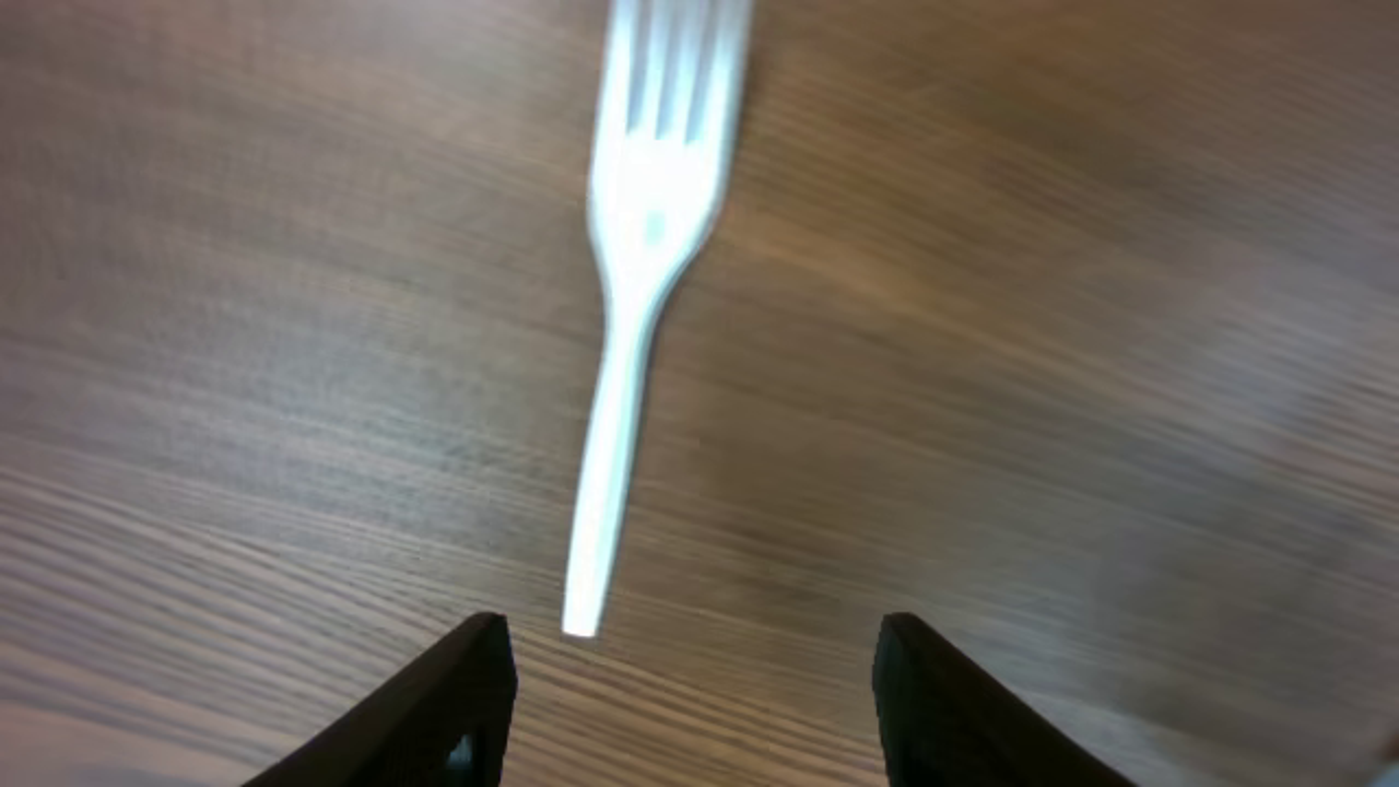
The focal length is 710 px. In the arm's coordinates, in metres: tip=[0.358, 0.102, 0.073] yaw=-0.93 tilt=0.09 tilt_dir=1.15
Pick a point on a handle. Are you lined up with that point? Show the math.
Handle: at (608, 447)
Going straight down, the gripper lands at: (712, 402)
Error right in the picture ≈ -0.025 m
Error up in the picture ≈ -0.011 m
Picture right, in the arm's axes = (cos(yaw), sin(yaw)) = (cos(-0.93), sin(-0.93)) = (0.598, -0.802)
Picture up, in the arm's axes = (-sin(yaw), cos(yaw)) = (0.802, 0.598)
Move = error right × picture right + error up × picture up = -0.025 × (0.598, -0.802) + (-0.011) × (0.802, 0.598) = (-0.024, 0.013) m
New position = tip + move = (0.358, 0.102) + (-0.024, 0.013) = (0.334, 0.115) m
Length of the move = √((-0.024)² + 0.013²) = 0.027 m
Lined up (within 0.02 m)? 0.027 ≥ 0.02, so no
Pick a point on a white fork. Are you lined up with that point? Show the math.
White fork: at (678, 40)
Going straight down, the gripper lands at: (712, 402)
Error right in the picture ≈ -0.007 m
Error up in the picture ≈ 0.080 m
Picture right, in the arm's axes = (cos(yaw), sin(yaw)) = (cos(-0.93), sin(-0.93)) = (0.598, -0.802)
Picture up, in the arm's axes = (-sin(yaw), cos(yaw)) = (0.802, 0.598)
Move = error right × picture right + error up × picture up = -0.007 × (0.598, -0.802) + 0.080 × (0.802, 0.598) = (0.060, 0.053) m
New position = tip + move = (0.358, 0.102) + (0.060, 0.053) = (0.418, 0.155) m
Length of the move = √(0.060² + 0.053²) = 0.080 m
Lined up (within 0.02 m)? 0.080 ≥ 0.02, so no
